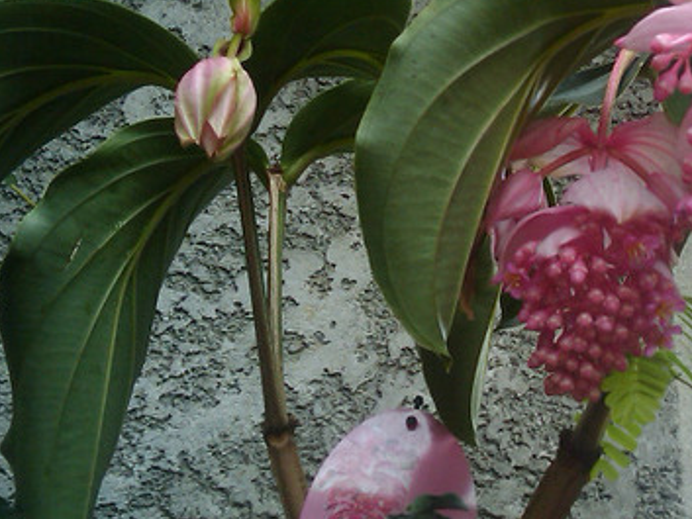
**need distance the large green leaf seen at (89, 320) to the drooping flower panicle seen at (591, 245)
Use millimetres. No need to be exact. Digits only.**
343

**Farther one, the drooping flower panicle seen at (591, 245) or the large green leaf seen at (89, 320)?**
large green leaf

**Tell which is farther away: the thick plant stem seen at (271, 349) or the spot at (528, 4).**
thick plant stem seen at (271, 349)

